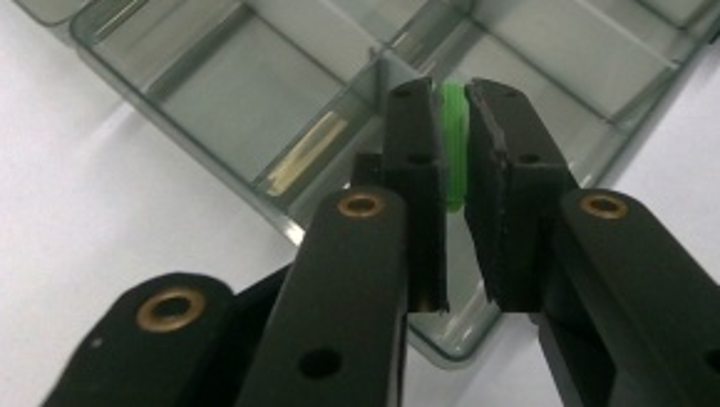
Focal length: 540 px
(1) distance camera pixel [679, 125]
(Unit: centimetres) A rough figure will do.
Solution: 17 cm
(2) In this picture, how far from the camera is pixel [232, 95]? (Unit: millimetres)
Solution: 180 mm
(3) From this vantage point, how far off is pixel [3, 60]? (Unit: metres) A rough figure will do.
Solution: 0.19 m
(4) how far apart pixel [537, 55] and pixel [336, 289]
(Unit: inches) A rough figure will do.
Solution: 5 in
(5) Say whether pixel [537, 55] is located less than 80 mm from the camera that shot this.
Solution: No
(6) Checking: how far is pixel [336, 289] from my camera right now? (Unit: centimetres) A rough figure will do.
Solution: 7 cm
